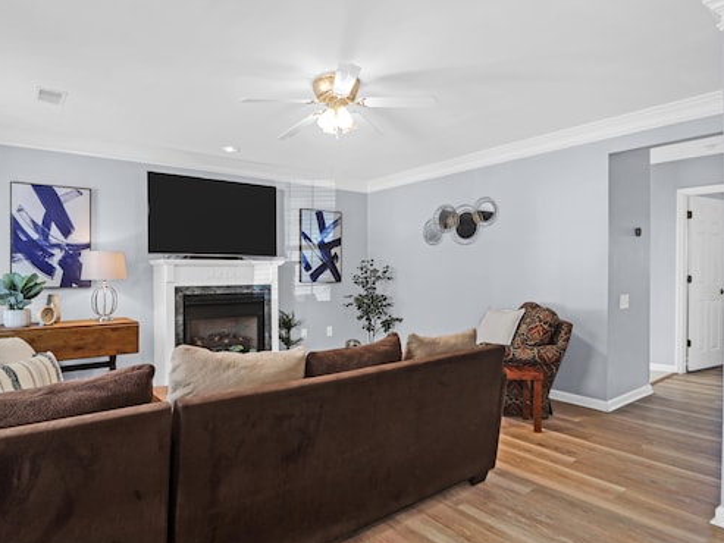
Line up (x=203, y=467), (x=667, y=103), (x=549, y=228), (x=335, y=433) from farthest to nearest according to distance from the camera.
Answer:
(x=549, y=228) > (x=667, y=103) > (x=335, y=433) > (x=203, y=467)

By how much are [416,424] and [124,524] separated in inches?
52.9

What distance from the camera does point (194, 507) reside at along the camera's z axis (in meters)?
1.52

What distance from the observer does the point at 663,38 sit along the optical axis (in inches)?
102

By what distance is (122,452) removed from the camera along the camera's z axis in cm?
134

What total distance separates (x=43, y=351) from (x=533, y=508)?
354 centimetres

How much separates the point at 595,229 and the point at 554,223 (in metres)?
0.38

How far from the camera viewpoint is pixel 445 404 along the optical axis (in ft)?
7.86

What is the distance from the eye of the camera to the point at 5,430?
118 centimetres

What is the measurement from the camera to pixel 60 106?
3.23m

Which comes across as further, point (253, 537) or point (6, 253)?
point (6, 253)

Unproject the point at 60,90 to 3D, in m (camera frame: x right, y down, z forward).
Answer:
(-2.05, -1.23, 2.95)

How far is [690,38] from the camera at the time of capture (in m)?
2.61

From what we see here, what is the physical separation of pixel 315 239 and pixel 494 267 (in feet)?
7.27

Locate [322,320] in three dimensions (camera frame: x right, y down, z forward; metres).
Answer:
(-0.53, 0.64, 5.91)

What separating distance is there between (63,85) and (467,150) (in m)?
3.61

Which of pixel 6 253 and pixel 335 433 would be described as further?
pixel 6 253

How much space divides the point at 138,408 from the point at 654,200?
6109 millimetres

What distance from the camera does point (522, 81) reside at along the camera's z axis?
3082mm

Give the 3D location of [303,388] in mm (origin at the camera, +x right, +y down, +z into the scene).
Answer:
(-237, 465, 1800)

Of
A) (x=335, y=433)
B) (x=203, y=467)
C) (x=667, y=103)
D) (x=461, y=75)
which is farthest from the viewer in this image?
(x=667, y=103)

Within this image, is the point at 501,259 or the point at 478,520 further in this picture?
the point at 501,259

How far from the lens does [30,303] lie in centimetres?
361
